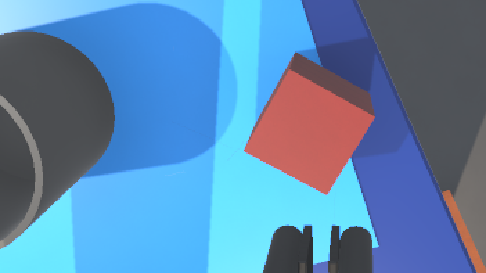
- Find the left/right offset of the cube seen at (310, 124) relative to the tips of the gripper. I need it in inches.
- 0.5 in left
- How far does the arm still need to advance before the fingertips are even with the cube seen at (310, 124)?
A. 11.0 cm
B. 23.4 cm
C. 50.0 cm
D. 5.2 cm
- A.
